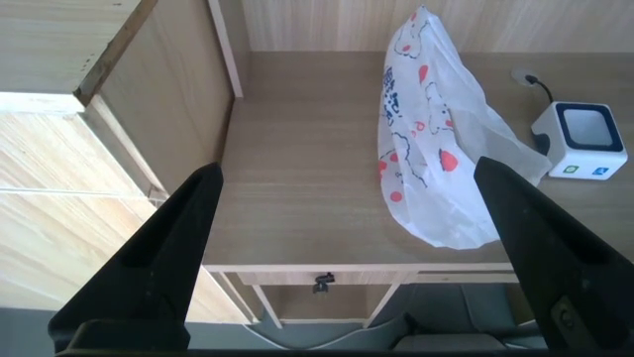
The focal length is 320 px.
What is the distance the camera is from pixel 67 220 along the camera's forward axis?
45.0 centimetres

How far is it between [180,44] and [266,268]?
31.4 cm

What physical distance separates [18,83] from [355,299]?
37.17 inches

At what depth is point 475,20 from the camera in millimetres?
660

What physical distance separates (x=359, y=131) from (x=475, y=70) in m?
0.31

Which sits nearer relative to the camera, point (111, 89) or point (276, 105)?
point (111, 89)

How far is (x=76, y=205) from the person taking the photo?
1.348ft

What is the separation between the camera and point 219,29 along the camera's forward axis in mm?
517

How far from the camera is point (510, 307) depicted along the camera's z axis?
111.1 cm

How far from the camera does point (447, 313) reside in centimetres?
110.5

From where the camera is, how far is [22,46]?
0.29 meters

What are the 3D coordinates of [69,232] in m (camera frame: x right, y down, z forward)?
(-0.351, 0.067, 0.483)

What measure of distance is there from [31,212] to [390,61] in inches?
21.77

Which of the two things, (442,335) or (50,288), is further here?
(442,335)

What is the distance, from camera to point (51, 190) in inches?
15.07

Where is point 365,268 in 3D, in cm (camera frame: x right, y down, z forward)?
(7.2, 11.4, 46.3)

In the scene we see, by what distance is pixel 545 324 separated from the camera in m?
0.09

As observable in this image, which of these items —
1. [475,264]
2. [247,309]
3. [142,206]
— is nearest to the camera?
[142,206]

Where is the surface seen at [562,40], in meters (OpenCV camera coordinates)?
(0.530, -0.311, 0.700)

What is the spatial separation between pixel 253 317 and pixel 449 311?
0.64m

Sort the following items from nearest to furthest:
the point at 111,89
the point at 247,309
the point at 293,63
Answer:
the point at 111,89, the point at 293,63, the point at 247,309

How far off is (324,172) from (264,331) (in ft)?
2.45

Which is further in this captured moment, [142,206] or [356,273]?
[356,273]
